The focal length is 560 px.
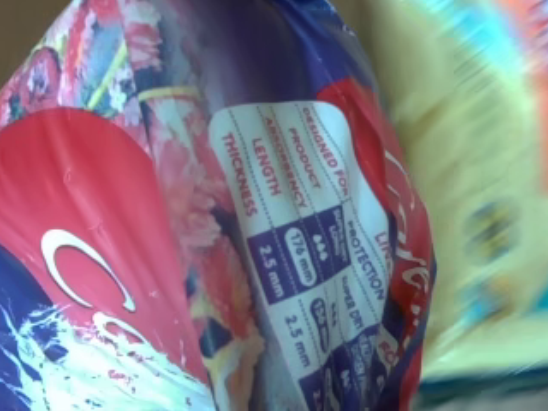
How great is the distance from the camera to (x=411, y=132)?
21.2 centimetres

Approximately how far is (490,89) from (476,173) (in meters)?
0.03

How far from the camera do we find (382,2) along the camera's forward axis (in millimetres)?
221

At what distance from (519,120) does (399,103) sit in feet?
0.15

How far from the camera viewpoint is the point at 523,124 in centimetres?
19.5

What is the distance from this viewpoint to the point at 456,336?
7.85 inches

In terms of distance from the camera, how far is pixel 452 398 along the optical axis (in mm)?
228

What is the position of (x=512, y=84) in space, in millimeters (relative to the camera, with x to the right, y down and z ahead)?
(85, -43, 197)

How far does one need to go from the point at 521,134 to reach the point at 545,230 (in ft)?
0.11

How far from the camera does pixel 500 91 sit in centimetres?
19.8

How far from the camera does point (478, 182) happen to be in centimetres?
19.8

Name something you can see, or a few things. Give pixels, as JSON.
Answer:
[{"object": "glossy crinkled plastic packet", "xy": [170, 322]}]

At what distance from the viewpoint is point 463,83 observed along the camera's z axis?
203 millimetres

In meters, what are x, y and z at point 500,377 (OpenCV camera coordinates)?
(0.093, 0.071, 0.222)
